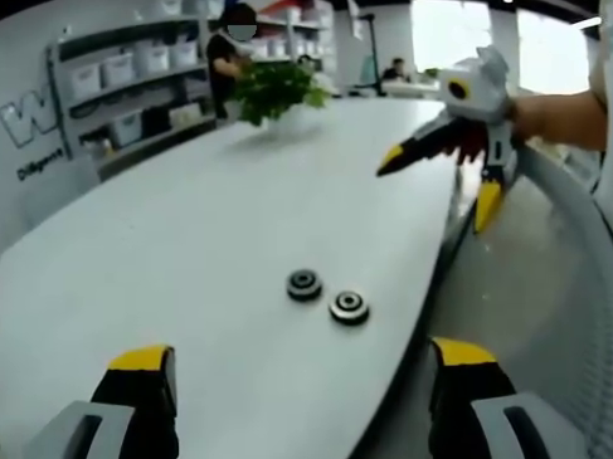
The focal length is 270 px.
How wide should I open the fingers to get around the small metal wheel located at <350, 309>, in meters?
About 0.041 m across.
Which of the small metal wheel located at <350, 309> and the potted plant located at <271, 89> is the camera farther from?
The farther one is the potted plant.
